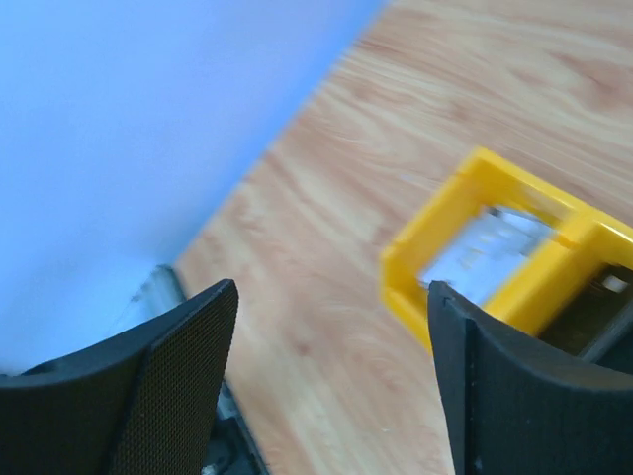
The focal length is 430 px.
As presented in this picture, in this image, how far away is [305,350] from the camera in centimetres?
52.0

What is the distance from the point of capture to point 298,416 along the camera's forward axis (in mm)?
487

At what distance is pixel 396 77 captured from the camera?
62.2cm

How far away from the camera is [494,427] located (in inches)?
3.15

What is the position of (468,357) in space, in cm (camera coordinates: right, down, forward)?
(3.5, 2.8, 9.7)

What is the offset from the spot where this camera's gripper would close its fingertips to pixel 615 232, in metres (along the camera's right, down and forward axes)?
(0.208, -0.023, 0.138)

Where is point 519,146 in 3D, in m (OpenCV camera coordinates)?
(0.223, -0.099, 0.448)

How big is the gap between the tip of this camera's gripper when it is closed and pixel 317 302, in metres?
0.39

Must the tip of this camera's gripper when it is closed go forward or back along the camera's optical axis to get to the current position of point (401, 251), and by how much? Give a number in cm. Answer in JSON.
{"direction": "forward", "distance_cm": 26.1}

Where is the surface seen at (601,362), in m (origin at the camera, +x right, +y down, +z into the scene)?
(0.215, 0.094, 0.303)

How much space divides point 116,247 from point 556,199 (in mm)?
681

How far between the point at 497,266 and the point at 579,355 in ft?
0.34

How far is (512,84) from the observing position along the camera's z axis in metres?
0.49

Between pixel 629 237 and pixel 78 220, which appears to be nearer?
pixel 629 237

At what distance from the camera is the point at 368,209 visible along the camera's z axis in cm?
54.9

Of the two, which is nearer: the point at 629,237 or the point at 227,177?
the point at 629,237

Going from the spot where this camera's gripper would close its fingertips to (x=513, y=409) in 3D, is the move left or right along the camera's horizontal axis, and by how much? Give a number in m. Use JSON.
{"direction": "right", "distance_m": 0.028}

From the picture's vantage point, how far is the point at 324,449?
45.0cm

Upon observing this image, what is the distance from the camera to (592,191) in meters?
0.38

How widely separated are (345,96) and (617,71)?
1.236 ft

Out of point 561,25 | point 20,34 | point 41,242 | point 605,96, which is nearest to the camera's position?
point 605,96

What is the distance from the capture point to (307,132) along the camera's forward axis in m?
0.70

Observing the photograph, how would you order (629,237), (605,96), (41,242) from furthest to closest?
(41,242) → (605,96) → (629,237)

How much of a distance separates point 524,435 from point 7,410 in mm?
72

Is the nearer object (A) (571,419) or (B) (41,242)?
(A) (571,419)

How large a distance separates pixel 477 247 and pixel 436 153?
0.16m

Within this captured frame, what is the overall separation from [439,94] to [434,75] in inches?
1.48
